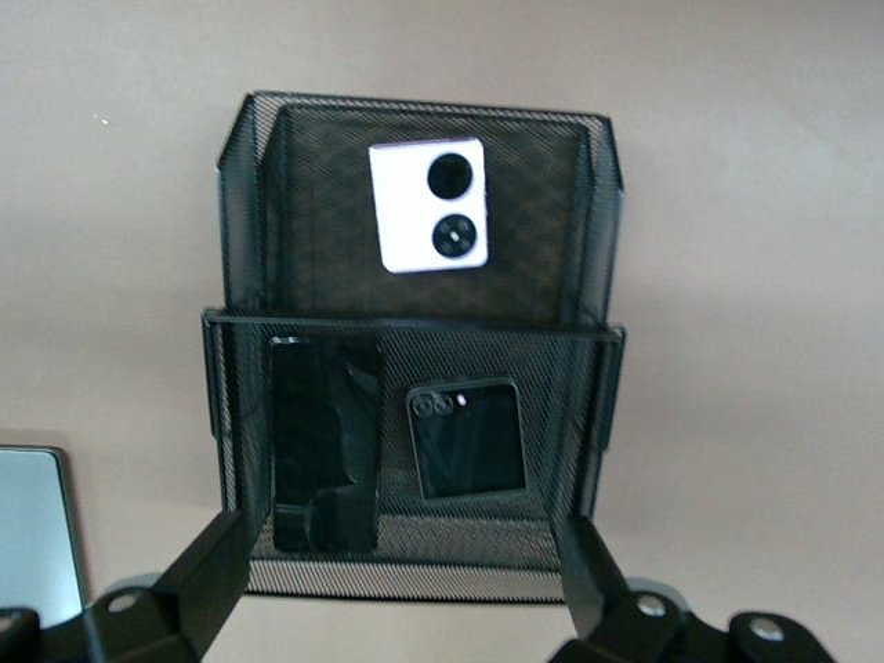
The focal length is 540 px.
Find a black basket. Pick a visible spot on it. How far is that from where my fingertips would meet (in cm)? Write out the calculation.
Where the fingertips would meet: pixel (410, 528), depth ~ 16.4 cm
Black basket: pixel (486, 549), depth ~ 41.8 cm
Forward = object depth - fingertip depth = 41.8 - 16.4 = 25.4 cm
Right of the fingertips ~ 4.3 cm
Down from the fingertips ~ 10.9 cm
Straight-line distance = sqrt(forward**2 + right**2 + down**2) = sqrt(25.4**2 + 4.3**2 + 10.9**2) = 28.0 cm
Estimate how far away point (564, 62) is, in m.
0.42
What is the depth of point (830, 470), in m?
0.52
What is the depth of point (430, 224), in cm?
36.5
